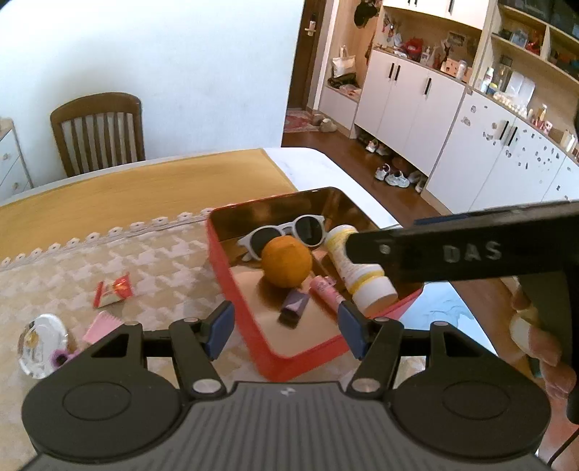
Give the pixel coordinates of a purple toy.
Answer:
[61,357]

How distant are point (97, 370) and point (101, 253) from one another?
0.30m

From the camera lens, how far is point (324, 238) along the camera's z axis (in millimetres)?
352

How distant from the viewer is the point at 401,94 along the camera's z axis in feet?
5.90

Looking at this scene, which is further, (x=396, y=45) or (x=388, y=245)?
(x=396, y=45)

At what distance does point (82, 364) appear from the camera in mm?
56

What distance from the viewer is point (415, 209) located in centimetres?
182.4

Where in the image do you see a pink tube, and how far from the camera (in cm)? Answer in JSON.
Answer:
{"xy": [326, 290], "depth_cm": 28.2}

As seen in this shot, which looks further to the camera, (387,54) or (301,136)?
(301,136)

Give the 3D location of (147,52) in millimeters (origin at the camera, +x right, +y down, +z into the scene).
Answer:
(-528, -719, 739)

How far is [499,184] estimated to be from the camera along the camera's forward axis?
1308mm

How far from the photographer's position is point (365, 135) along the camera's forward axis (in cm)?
245.6

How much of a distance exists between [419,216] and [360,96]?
4.211ft

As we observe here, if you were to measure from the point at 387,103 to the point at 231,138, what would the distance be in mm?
1513

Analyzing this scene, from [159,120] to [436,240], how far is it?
117.4 centimetres

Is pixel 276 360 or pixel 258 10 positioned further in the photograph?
pixel 258 10

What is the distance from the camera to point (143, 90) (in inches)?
33.13

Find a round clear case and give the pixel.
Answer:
(43, 344)

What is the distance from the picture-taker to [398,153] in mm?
2044

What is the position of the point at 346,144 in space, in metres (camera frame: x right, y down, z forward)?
(0.569, -0.931, 2.434)

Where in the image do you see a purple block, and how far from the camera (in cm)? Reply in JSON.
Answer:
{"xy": [294, 308], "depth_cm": 25.6}

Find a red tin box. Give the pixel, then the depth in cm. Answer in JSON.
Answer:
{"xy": [231, 290], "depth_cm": 24.2}
